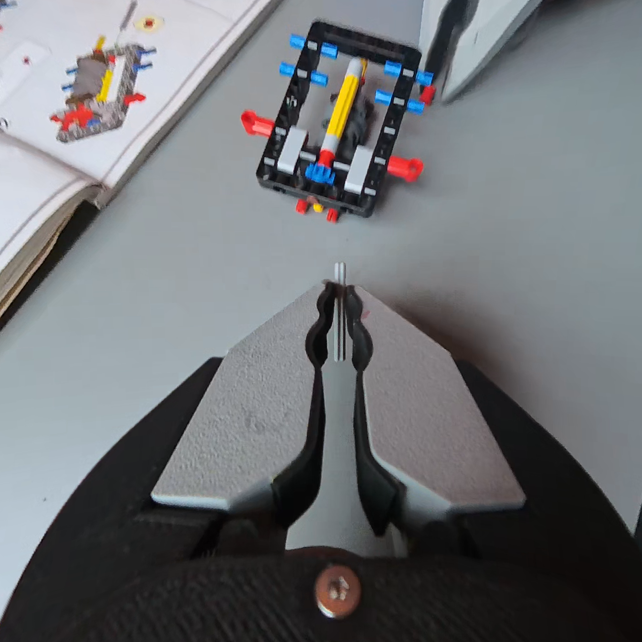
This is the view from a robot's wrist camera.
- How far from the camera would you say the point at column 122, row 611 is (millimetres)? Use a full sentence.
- The z-distance from the camera to the point at column 122, row 611 is 49 millimetres.
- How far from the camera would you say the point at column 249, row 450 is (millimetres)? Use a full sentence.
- The z-distance from the camera to the point at column 249, row 450 is 74 millimetres.
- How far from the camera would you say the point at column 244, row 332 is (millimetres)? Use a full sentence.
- The z-distance from the camera to the point at column 244, row 332 is 178 millimetres.
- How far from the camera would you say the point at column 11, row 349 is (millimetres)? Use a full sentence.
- The z-distance from the camera to the point at column 11, row 349 is 175 millimetres.
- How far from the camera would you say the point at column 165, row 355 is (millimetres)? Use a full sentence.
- The z-distance from the camera to the point at column 165, row 355 is 175 millimetres.
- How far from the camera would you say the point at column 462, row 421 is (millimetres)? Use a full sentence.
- The z-distance from the camera to the point at column 462, row 421 is 77 millimetres.
